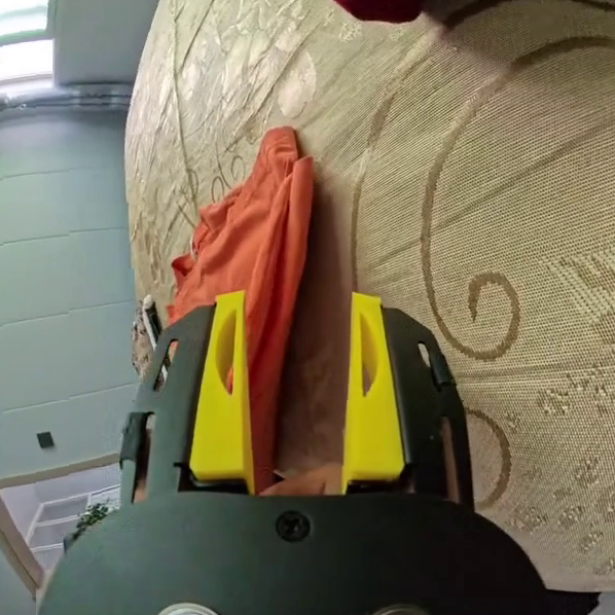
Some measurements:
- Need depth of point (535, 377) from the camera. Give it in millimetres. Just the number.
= 157
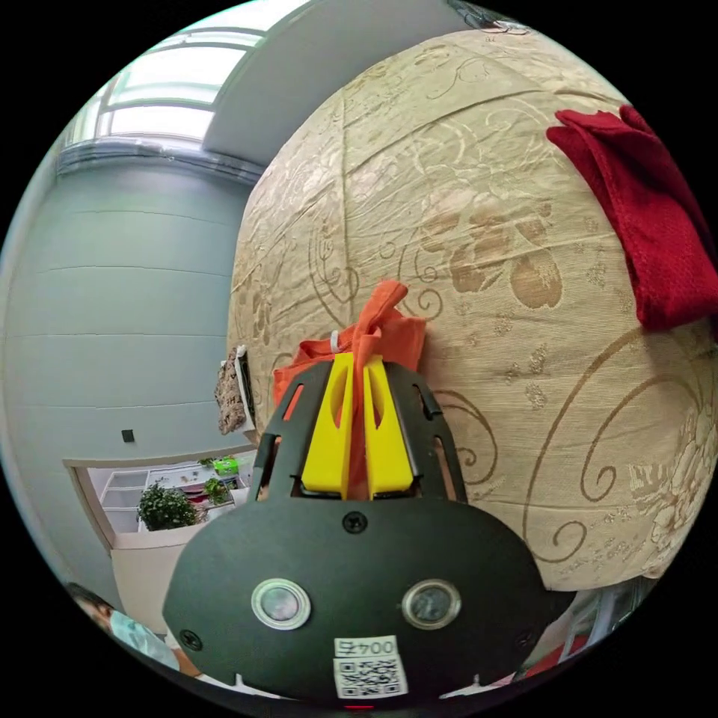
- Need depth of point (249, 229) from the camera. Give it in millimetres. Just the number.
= 1218
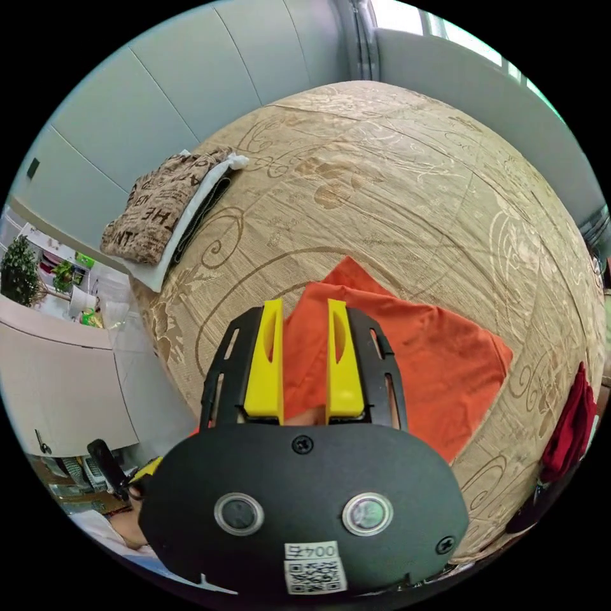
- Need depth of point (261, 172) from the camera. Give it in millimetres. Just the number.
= 430
